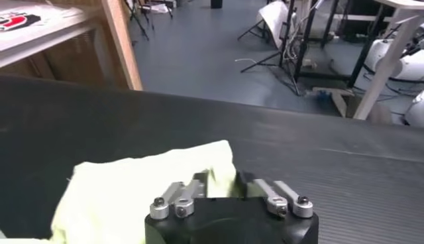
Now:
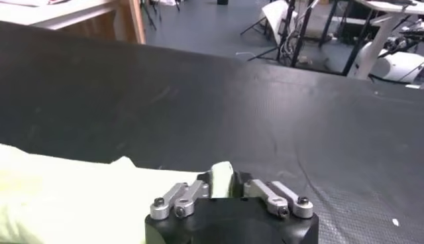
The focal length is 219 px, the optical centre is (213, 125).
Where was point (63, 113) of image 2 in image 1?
out of view
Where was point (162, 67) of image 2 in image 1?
[137, 134]
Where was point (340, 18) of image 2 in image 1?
[341, 16]
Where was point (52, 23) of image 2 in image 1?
[6, 55]
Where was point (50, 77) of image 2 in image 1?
out of view
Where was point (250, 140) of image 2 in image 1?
out of view
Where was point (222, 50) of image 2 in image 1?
[219, 57]
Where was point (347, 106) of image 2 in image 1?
out of view
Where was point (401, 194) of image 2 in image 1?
out of view
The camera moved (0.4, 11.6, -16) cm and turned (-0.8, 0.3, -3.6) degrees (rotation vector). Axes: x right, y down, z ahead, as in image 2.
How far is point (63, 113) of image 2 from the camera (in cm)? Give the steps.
Same point in image 1: out of view, so can't triangulate
Depth by eye: about 31.2 cm
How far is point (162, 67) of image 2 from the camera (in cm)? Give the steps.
Same point in image 1: (137, 134)
Lens distortion: small
Corrected for the turn = (137, 134) rotated by (0.8, -0.3, 3.6) degrees = (135, 126)
Disparity in y = 126 - 67 = 59 px
Pixels from centre = 126 - 125 = 1 px
Depth = (focal length * move down - pixels from centre * move ahead) / disparity = (219 * 11.6 - 1 * (-16)) / 59 = (2540.4 - (-16)) / 59 = 2556.4 / 59 = 43.3 cm
